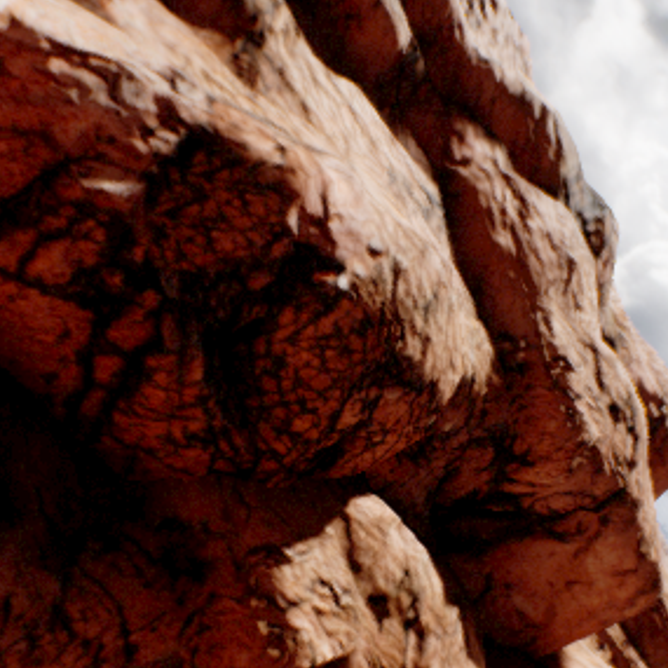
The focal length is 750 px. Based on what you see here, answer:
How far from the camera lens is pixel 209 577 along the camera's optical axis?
19554mm

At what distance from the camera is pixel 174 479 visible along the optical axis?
20.1m

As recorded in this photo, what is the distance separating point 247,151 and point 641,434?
24376 mm

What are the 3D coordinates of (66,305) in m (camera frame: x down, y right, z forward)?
(-0.54, -6.05, 17.69)

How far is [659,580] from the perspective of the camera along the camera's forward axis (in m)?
34.6

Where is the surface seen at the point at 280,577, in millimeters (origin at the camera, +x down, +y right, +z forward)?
(6698, -1459, 19858)

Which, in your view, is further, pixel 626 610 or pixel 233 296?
pixel 626 610

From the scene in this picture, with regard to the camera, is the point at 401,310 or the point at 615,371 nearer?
the point at 401,310

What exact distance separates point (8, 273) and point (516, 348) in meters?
19.4

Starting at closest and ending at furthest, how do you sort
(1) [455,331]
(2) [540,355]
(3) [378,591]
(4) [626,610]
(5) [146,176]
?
(5) [146,176] < (3) [378,591] < (1) [455,331] < (2) [540,355] < (4) [626,610]

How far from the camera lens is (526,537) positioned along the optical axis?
32622 mm

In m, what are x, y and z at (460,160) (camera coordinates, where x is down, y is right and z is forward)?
(-6.68, 5.10, 30.93)

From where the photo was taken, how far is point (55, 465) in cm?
1810

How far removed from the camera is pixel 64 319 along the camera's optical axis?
1784cm

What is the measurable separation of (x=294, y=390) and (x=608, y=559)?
21090 mm

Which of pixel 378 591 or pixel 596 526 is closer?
pixel 378 591

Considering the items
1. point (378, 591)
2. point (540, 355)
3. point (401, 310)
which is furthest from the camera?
point (540, 355)

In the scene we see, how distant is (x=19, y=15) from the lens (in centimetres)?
1706

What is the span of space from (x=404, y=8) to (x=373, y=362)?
16.7 metres

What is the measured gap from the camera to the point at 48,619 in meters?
16.0

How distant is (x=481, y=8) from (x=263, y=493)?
2923 centimetres

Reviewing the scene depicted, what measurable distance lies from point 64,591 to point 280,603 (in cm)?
570

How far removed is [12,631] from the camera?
15.2 m
